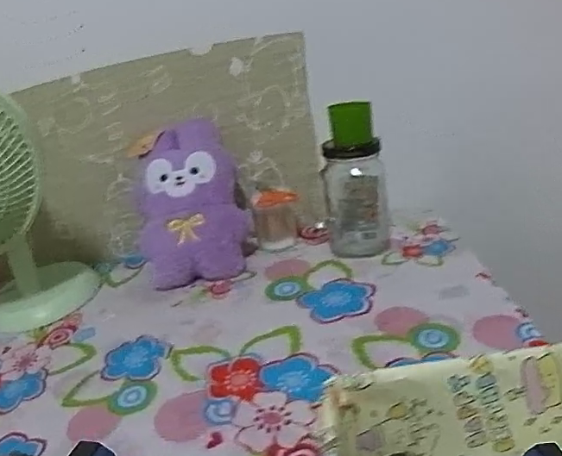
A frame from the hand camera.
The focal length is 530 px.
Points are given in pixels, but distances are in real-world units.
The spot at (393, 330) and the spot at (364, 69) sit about forty centimetres from each other.
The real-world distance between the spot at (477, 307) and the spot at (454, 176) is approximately thirty-three centimetres.
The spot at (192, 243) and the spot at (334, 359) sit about twenty-six centimetres from each other.
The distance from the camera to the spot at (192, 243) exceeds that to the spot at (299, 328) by twelve centimetres.
